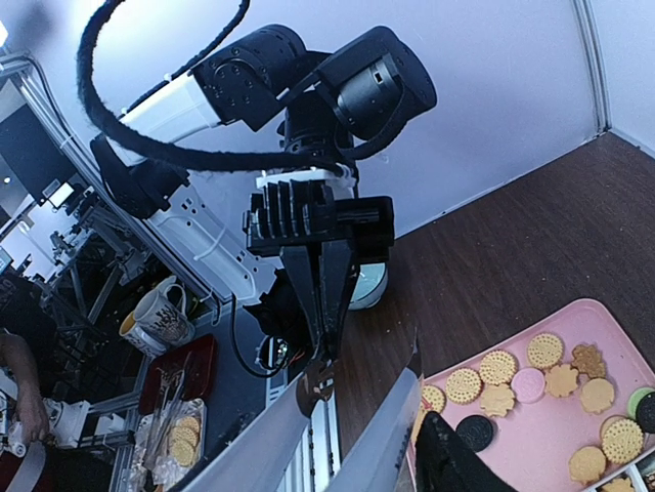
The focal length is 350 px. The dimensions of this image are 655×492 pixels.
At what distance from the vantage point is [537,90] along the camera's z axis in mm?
560

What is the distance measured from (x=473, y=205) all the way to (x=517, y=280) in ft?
0.679

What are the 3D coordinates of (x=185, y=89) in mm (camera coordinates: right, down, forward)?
(-120, -125, 248)

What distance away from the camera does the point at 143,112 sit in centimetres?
29.2

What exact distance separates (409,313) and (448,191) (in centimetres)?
28.3

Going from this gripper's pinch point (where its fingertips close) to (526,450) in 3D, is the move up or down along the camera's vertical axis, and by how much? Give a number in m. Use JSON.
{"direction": "down", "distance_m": 0.174}

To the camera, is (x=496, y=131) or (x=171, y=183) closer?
(x=171, y=183)

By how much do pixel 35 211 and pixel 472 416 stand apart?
409.8 centimetres

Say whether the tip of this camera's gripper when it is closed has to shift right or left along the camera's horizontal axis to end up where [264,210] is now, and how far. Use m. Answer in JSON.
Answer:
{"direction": "left", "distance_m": 0.031}

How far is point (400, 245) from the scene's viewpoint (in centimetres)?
65.8

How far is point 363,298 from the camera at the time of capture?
52.7cm

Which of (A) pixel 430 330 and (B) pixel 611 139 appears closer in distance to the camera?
(A) pixel 430 330

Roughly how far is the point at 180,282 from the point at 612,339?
0.894 meters

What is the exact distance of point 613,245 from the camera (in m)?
0.404

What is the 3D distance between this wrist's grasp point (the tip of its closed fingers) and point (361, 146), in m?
0.200

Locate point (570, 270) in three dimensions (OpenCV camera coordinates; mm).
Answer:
(347, 39, 424)

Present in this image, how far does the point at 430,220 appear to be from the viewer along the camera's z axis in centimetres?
71.6

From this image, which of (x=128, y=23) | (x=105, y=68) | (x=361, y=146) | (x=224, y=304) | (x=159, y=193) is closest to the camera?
(x=361, y=146)

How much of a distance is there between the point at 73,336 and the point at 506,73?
3622 millimetres

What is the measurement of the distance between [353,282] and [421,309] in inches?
12.94

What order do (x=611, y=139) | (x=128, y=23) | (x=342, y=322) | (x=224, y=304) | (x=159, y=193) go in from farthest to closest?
(x=224, y=304) > (x=611, y=139) > (x=128, y=23) > (x=159, y=193) > (x=342, y=322)

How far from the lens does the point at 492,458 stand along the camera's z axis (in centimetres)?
31.0

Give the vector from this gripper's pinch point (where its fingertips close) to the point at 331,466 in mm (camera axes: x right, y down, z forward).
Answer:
(-4, 247, 311)

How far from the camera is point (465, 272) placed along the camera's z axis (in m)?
0.531

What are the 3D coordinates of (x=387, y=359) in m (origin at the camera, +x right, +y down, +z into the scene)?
(0.081, 0.172, 0.493)

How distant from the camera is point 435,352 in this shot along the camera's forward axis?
458mm

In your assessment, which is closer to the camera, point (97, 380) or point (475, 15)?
point (475, 15)
